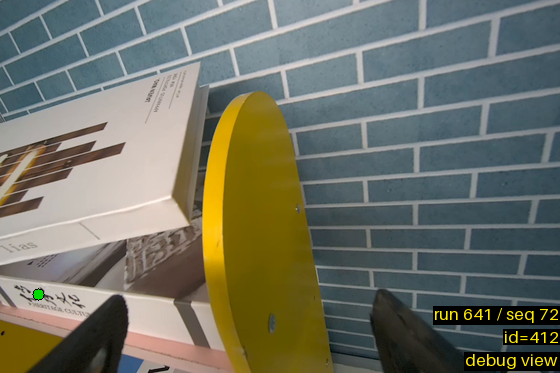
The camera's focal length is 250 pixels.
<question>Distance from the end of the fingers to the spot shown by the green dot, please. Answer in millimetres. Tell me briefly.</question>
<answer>229 millimeters from the fingertips.</answer>
